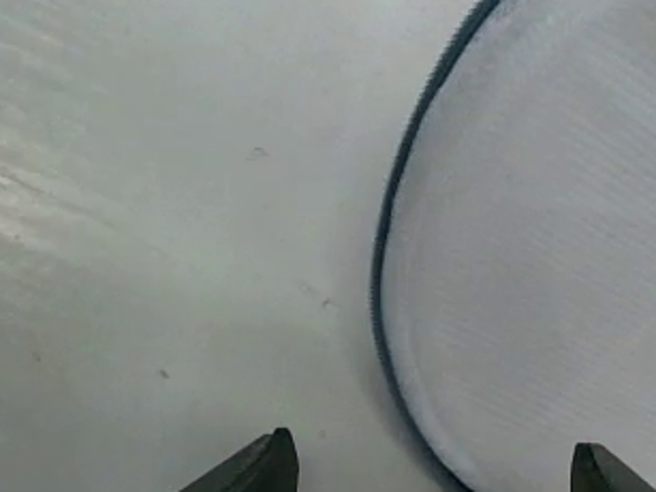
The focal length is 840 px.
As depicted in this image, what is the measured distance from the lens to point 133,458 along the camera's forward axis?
164 mm

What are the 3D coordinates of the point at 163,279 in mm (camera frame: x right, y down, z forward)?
(-31, 7, 170)

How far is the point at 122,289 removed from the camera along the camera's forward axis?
0.168 metres

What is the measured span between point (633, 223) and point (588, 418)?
0.049 m

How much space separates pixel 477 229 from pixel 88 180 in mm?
74

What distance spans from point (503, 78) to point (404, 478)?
0.090m

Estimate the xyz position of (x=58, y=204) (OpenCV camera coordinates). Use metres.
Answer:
(-0.049, -0.007, 0.166)

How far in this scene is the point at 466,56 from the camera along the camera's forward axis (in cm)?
13.8

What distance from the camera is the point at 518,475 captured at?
184mm

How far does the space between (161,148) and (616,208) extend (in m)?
0.088

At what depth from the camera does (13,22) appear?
16.8 cm

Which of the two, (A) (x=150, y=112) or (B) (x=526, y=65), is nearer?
(B) (x=526, y=65)

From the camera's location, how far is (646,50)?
0.437 feet

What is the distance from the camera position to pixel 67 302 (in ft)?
0.539

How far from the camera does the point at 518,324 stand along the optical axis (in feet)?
0.540

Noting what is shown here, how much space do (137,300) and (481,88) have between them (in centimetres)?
7.7

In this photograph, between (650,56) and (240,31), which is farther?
(240,31)

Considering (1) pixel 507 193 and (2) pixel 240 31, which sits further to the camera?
(2) pixel 240 31

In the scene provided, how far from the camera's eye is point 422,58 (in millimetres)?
194

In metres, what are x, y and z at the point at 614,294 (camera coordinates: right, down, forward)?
(0.056, 0.009, 0.159)

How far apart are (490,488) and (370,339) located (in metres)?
0.044
